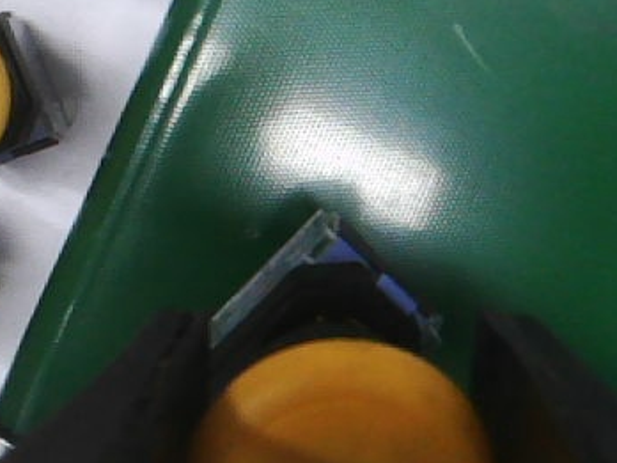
From the lens, the spot at pixel x=594, y=341 is about 201 mm away.
From the viewpoint of this photo, the spot at pixel x=169, y=109 is 186 mm away.
The camera sees the spot at pixel x=594, y=408 at a depth of 95 mm.
The real-world distance between the spot at pixel x=594, y=341 and the spot at pixel x=169, y=109 is approximately 110 mm.
Comparing how far the spot at pixel x=7, y=268 and the spot at pixel x=85, y=211 are from the camera, the nearer is the spot at pixel x=85, y=211.
